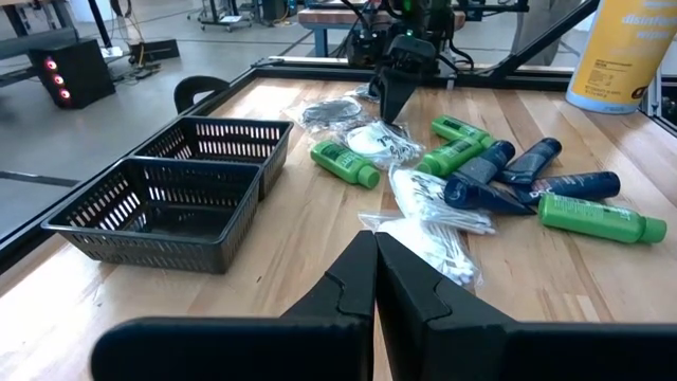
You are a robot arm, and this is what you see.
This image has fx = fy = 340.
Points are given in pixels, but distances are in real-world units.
Q: How far is the spot at pixel (62, 241) away from the spot at pixel (643, 234)?
A: 564 millimetres
Q: nearer the camera? the spot at pixel (284, 116) or the spot at pixel (62, 241)
A: the spot at pixel (62, 241)
Q: Give the depth of the spot at pixel (129, 286) relative to the camera.
A: 295 millimetres
Q: What distance is the spot at pixel (322, 146) from the camera at?
A: 444 millimetres
